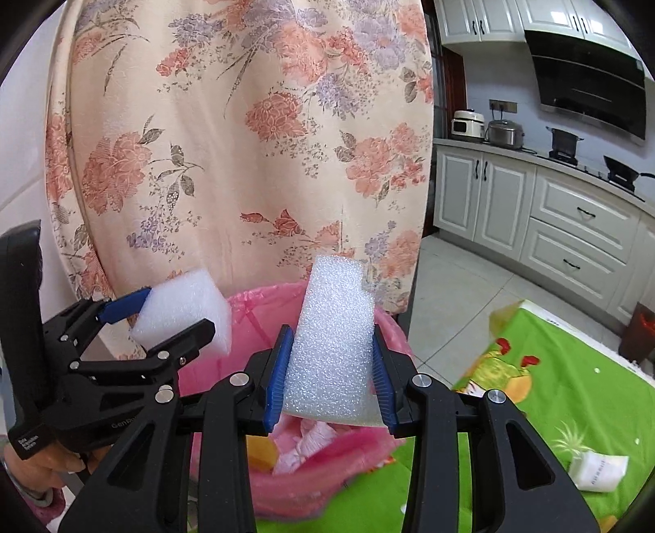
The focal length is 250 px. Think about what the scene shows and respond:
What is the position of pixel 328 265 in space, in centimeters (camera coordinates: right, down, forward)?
(-0.1, -0.3, 13.1)

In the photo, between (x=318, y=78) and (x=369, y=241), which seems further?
(x=369, y=241)

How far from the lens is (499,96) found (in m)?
1.304

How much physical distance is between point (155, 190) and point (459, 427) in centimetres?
34.2

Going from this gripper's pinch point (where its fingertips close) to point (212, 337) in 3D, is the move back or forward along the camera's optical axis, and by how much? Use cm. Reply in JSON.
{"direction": "forward", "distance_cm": 2.9}

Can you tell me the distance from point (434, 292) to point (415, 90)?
3.796 ft

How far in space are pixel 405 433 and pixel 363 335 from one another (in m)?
0.051

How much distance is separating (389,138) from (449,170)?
1.427 m

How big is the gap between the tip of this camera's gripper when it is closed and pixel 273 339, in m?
0.235

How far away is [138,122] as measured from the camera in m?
0.191

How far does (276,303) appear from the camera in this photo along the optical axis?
0.313 metres

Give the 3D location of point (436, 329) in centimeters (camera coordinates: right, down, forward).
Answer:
(51.6, 28.2, 111.9)

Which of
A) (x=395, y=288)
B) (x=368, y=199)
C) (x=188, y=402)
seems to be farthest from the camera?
(x=395, y=288)

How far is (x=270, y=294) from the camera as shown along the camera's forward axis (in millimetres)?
307

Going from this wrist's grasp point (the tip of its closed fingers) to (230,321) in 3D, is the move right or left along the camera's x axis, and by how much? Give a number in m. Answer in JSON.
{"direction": "left", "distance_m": 0.081}

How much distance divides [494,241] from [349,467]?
1745 mm

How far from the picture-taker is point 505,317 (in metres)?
0.392

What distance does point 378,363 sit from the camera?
0.308 feet

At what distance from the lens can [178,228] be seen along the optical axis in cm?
28.8

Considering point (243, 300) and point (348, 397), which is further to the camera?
point (243, 300)

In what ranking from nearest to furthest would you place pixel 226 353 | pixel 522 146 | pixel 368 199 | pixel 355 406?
1. pixel 355 406
2. pixel 226 353
3. pixel 368 199
4. pixel 522 146

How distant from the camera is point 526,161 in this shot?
1030 millimetres

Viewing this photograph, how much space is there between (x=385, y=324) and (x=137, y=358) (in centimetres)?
34.6

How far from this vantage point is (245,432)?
63 millimetres

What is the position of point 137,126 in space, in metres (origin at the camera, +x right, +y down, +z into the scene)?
(-0.220, -0.166, 0.190)

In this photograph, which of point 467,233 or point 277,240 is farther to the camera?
point 467,233

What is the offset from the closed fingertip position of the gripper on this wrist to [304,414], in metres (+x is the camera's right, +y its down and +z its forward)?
(-0.011, 0.020, -0.041)
